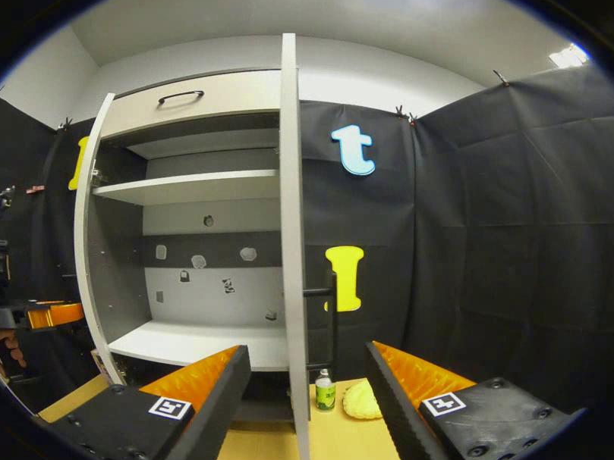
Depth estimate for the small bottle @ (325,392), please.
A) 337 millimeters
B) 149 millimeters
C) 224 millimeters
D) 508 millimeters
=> D)
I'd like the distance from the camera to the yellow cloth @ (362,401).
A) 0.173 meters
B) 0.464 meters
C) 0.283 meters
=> B)
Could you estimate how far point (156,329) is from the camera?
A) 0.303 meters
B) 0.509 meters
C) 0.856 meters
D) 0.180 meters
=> B)
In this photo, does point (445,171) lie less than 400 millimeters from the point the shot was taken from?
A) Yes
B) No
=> B)
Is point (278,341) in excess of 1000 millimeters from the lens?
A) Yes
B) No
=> B)
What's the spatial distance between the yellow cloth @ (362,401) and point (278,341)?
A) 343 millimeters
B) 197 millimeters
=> A)
